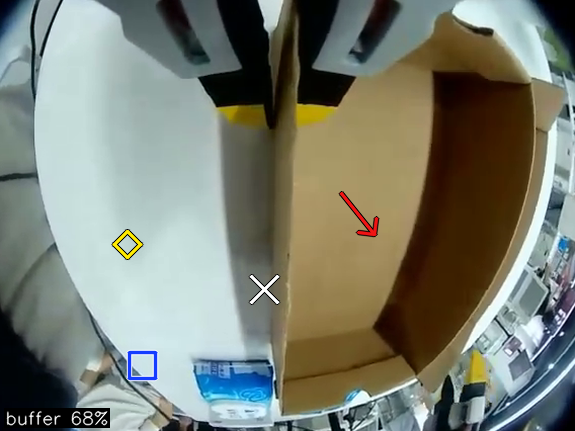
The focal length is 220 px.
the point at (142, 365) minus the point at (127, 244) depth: 77 millimeters
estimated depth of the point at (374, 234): 166 millimeters
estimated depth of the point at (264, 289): 174 millimeters
